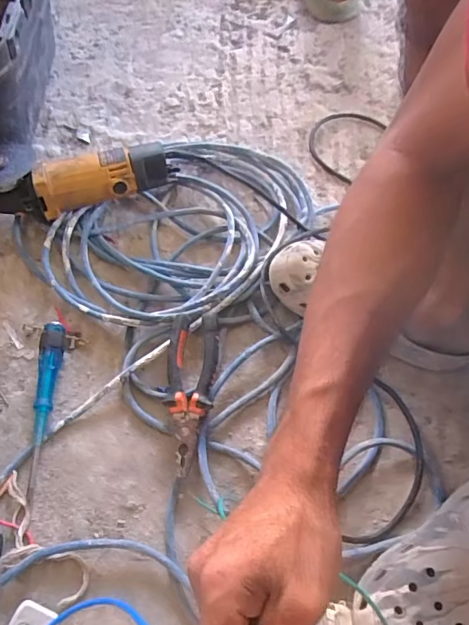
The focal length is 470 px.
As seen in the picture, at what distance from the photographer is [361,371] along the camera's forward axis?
29.5cm

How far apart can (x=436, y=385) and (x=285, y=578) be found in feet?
1.381

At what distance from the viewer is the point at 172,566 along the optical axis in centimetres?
43.3

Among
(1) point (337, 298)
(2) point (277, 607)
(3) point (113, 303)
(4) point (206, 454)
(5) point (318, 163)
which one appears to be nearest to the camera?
(2) point (277, 607)

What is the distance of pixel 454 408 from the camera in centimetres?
58.6

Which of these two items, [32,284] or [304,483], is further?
[32,284]

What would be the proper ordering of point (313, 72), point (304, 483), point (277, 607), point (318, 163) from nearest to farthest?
point (277, 607), point (304, 483), point (318, 163), point (313, 72)

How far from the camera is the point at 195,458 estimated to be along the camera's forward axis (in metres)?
0.484

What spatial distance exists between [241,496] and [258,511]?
0.262 m

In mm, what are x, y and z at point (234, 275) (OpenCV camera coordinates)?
(-5, -43, 590)

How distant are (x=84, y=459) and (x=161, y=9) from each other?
810 millimetres

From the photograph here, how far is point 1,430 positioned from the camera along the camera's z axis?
48.0cm

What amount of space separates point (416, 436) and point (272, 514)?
352mm

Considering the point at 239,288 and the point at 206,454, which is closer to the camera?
the point at 206,454

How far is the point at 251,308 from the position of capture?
0.604m

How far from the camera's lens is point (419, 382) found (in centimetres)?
58.9

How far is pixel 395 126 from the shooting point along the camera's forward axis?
0.333m

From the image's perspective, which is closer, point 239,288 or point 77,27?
point 239,288

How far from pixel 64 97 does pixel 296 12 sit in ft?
1.531

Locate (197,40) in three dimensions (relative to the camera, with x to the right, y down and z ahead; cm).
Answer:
(-7.4, -47.6, 85.3)

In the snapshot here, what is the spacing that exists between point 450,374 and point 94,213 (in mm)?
491

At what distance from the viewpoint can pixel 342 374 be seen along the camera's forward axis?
0.952 ft

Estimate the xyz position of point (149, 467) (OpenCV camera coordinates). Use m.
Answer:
(-0.095, 0.172, 0.494)
